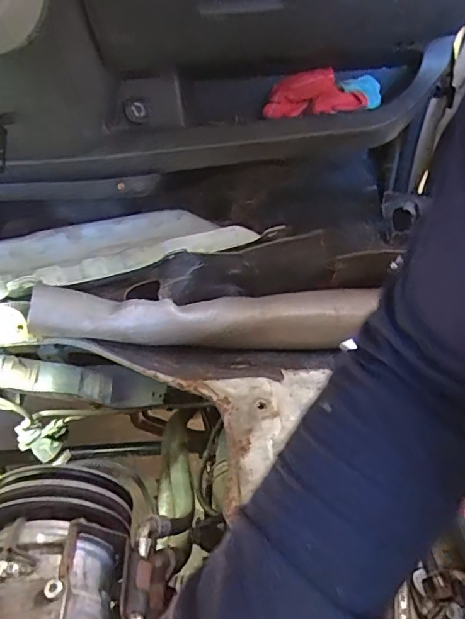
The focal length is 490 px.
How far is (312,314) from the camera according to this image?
21.46 inches

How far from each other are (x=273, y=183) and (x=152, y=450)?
585mm

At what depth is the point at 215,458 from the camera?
627 mm

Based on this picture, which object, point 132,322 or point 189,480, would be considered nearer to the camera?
point 132,322

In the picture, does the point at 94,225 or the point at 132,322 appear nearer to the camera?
the point at 132,322

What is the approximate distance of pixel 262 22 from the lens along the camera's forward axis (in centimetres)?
56.7

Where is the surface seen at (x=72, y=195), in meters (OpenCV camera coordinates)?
(-0.224, -0.160, 0.691)

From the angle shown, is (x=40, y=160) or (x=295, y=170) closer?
(x=40, y=160)

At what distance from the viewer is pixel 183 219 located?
33.41 inches

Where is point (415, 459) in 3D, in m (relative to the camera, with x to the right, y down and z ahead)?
(0.098, 0.081, 0.265)

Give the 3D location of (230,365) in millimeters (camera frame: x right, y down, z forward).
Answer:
(-2, 64, 559)

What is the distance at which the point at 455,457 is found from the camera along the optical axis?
0.881 ft

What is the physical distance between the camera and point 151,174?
0.684 m

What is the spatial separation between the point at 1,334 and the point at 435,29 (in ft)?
2.054

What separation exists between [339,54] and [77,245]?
478 millimetres

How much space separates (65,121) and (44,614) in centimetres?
51.7

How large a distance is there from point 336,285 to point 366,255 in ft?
0.207

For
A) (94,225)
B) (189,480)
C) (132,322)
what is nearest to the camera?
(132,322)

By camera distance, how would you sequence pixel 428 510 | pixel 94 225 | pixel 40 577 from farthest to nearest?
pixel 94 225
pixel 40 577
pixel 428 510

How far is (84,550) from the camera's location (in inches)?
16.76

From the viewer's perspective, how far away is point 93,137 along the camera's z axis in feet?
2.146

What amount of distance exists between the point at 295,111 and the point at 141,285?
1.186ft

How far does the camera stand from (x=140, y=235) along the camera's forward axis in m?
0.817
